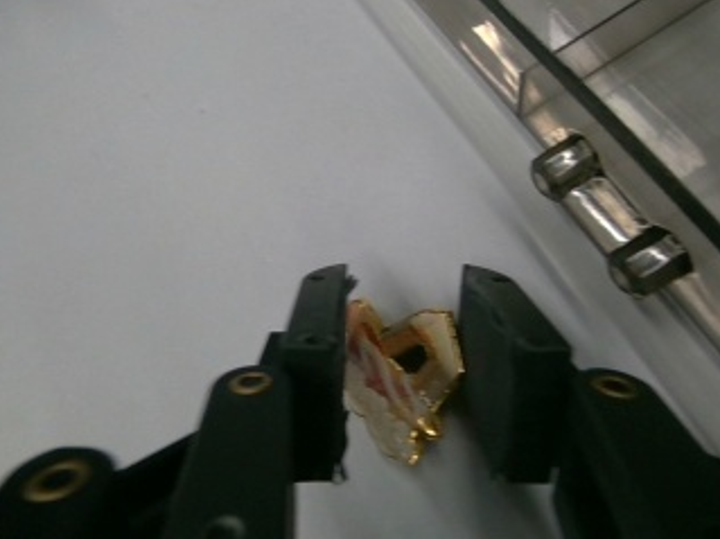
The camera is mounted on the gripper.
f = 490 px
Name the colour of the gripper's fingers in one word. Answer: Black
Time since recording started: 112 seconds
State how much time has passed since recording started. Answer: 112 seconds
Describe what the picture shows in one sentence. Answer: A black gripper has its two fingers on either side of a small gold-edged, whitish trinket on a pale surface, with part of a clear, box-like object at the upper right.
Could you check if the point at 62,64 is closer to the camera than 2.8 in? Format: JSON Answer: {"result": false}
